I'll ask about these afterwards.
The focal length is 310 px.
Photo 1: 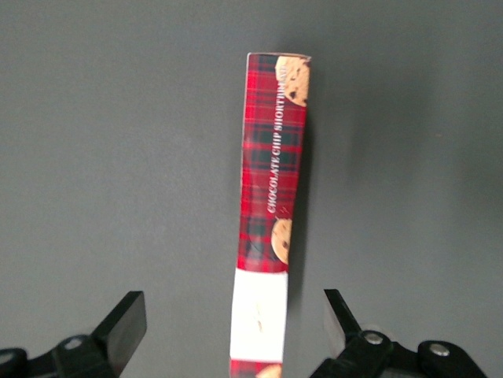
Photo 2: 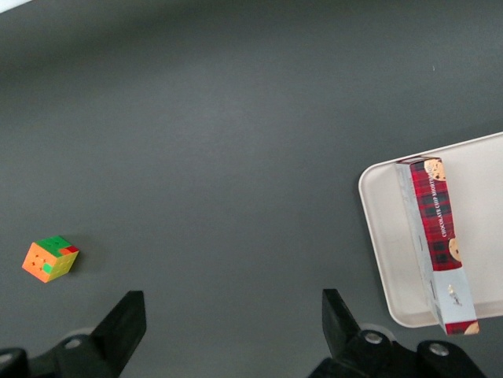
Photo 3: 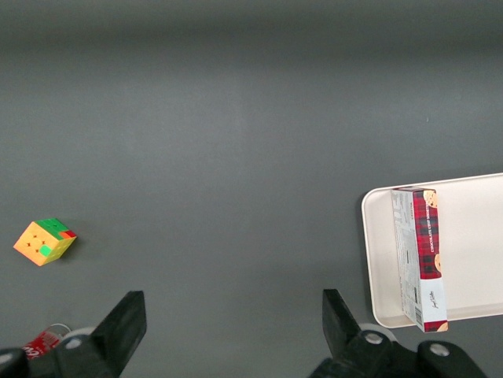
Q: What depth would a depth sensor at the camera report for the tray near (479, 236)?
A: About 57.9 centimeters.
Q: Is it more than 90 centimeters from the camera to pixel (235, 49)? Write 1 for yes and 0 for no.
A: 0
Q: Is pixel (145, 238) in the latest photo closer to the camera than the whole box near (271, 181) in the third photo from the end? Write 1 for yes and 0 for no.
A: 0
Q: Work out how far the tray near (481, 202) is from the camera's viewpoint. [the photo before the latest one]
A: About 43.7 centimeters.
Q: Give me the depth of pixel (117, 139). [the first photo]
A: About 28.2 centimeters.
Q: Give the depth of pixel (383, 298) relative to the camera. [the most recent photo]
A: About 58.2 centimeters.
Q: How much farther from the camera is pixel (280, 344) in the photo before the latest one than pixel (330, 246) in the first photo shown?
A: 22.3 centimeters.
